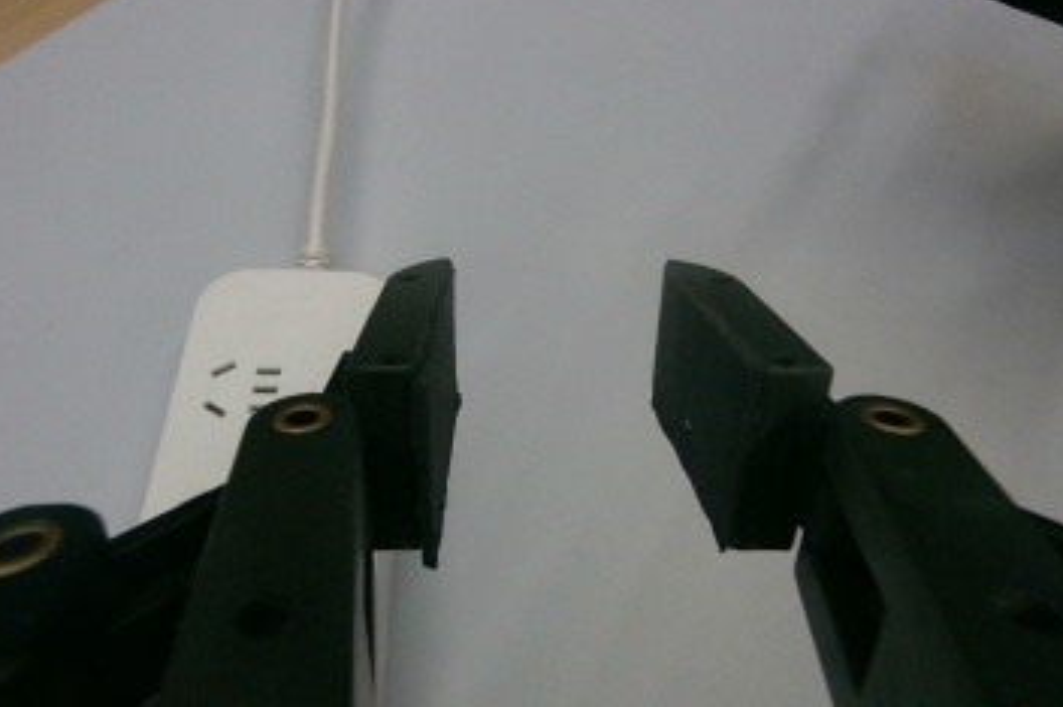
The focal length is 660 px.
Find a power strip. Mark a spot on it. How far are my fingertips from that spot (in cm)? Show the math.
Where the fingertips would meet: at (569, 356), depth ≈ 11.2 cm
Power strip: at (249, 382), depth ≈ 20.8 cm
Forward = object depth - fingertip depth = 20.8 - 11.2 = 9.6 cm
Right of the fingertips ≈ -9.3 cm
Down from the fingertips ≈ 1.0 cm
Distance = sqrt(forward^2 + right^2 + down^2) = sqrt(9.6^2 + (-9.3)^2 + 1.0^2) = 13.4 cm
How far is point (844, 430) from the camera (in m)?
0.074
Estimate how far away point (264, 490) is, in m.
0.065
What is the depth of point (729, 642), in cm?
20.7
